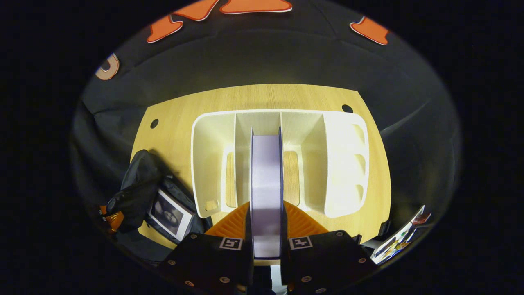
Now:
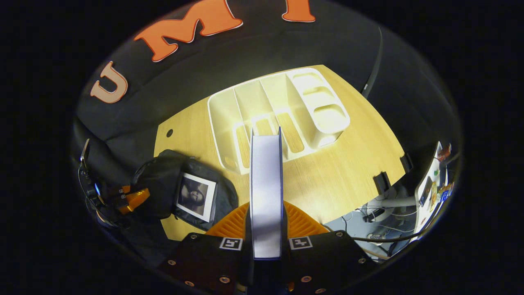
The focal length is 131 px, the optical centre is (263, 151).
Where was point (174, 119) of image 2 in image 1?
[163, 107]
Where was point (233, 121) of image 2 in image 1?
[226, 143]
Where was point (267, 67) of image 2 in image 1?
[293, 75]
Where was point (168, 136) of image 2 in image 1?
[152, 126]
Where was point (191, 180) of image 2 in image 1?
[166, 201]
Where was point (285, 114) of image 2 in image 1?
[293, 153]
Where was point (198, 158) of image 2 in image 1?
[177, 172]
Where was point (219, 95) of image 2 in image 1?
[214, 117]
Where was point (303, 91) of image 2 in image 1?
[335, 151]
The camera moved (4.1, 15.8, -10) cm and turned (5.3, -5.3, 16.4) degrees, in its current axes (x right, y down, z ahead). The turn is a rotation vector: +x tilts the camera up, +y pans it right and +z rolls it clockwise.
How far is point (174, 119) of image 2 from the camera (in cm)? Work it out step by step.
Match in image 1: (163, 107)
Lens distortion: too large to triangulate
Depth ≈ 61.6 cm
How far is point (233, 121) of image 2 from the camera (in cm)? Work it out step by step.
Match in image 1: (226, 143)
Lens distortion: too large to triangulate
Depth ≈ 46.1 cm
